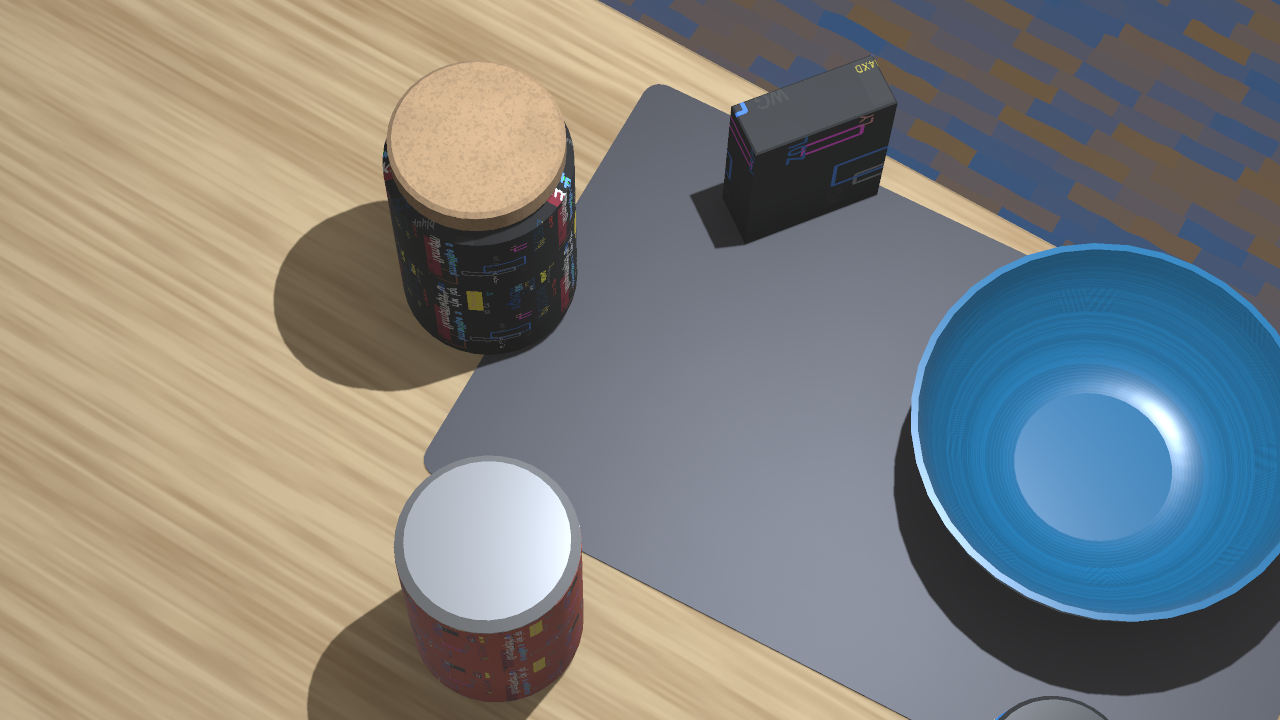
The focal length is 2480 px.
depth from camera for the box near <807, 148>
No need to be exact. Reply in plain English.
=> The range from the camera to the box near <807, 148> is 108cm.
Please compute the straight-line distance between the can near <492, 577> and the box near <807, 148>. No need to be exact. Reply in plain English.
=> The segment joining the can near <492, 577> and the box near <807, 148> has a length of 25cm.
distance from camera to the bowl near <1105, 432>? No need to be exact. Reply in plain English.
=> In this image, the depth of the bowl near <1105, 432> is roughly 111cm.
Distance of the jar near <482, 206> from the lens? No need to be exact. Reply in plain English.
=> The camera sees the jar near <482, 206> at a depth of 100cm.
Find the distance between the can near <492, 577> and the camera. No need to be exact. Reply in plain English.
=> The distance from the camera to the can near <492, 577> comes out to 97cm.
Need depth of the surface at <610, 673> from the camera. No need to be exact. Reply in plain English.
=> The camera is separated from the surface at <610, 673> by 107cm.
